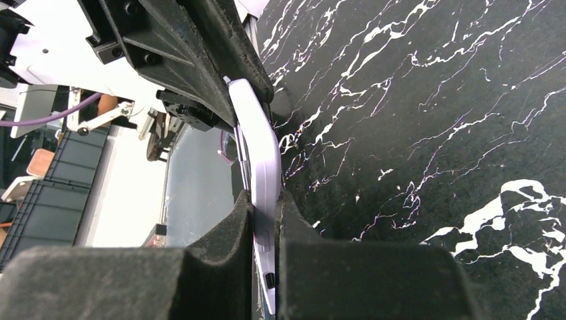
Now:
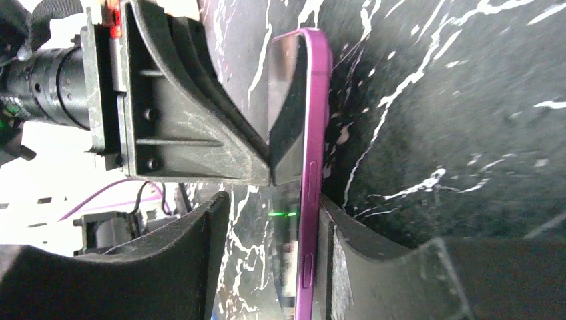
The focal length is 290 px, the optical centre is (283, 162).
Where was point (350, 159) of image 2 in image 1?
moved
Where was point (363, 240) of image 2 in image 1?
on the gripper
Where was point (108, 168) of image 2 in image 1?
moved
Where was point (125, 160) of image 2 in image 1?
moved
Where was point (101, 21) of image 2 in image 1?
out of view
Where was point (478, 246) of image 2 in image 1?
on the gripper
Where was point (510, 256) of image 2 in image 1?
on the gripper
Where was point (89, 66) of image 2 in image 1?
out of view
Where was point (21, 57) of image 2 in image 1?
out of view
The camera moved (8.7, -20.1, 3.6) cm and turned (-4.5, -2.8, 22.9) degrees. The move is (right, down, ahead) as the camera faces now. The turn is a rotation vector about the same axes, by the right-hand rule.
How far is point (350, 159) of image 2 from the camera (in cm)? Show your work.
In image 1: it moved, so can't triangulate
Depth by eye ≈ 12.9 cm
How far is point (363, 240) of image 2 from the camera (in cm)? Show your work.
In image 1: it moves with the camera, so can't triangulate
Depth by eye ≈ 8.2 cm
